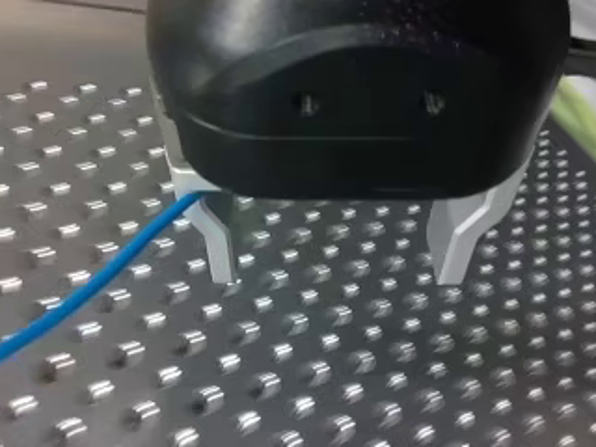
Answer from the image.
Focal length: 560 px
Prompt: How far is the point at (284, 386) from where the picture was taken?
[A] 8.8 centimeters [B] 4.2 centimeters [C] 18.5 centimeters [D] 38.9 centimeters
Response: [C]

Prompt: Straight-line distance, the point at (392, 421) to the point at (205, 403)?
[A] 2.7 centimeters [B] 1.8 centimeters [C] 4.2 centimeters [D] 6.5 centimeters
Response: [D]

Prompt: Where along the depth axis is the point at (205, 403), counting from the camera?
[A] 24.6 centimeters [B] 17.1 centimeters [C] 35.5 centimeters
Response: [B]

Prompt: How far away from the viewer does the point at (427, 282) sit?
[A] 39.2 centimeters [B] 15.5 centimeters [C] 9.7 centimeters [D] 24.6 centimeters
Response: [D]

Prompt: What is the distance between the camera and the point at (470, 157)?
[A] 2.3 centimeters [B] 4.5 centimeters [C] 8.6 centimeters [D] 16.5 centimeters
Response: [C]

